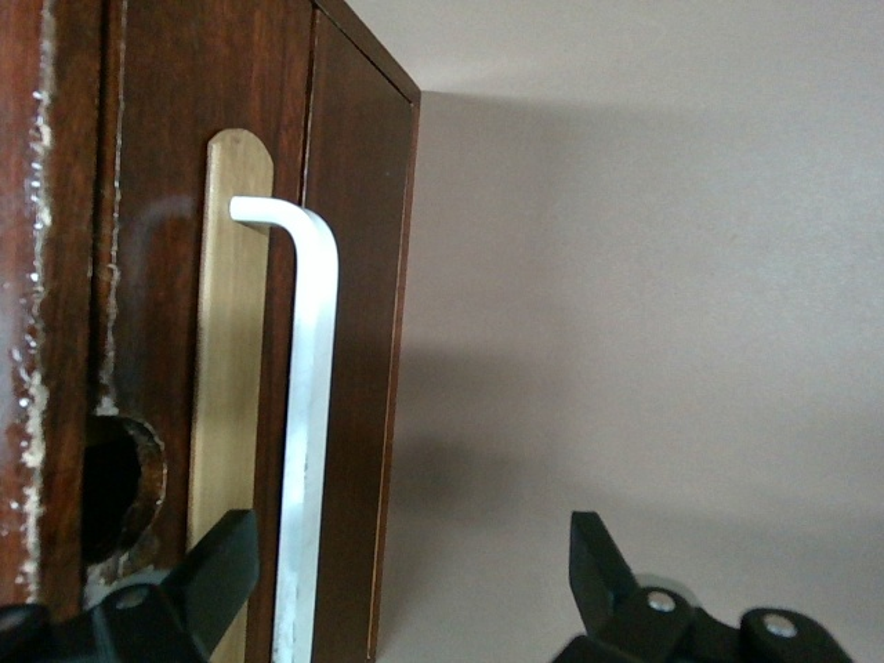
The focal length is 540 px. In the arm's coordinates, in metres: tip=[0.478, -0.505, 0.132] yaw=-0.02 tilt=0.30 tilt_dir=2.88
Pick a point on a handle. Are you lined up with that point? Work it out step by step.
Handle: pixel (311, 234)
Going straight down, the gripper lands at: (503, 442)
Gap right in the image ≈ -0.024 m
Gap up in the image ≈ 0.094 m
Image right, in the arm's axes = (cos(yaw), sin(yaw)) = (cos(-0.02), sin(-0.02)) = (1.000, -0.020)
Image up, in the arm's axes = (-sin(yaw), cos(yaw)) = (0.020, 1.000)
Move = gap right * image right + gap up * image up = -0.024 * (1.000, -0.020) + 0.094 * (0.020, 1.000) = (-0.022, 0.094) m
Target = tip + move = (0.478, -0.505) + (-0.022, 0.094) = (0.456, -0.411) m
Length of the move = sqrt((-0.022)^2 + 0.094^2) = 0.097 m
Lined up (within 0.02 m)? 0.097 >= 0.02, so no
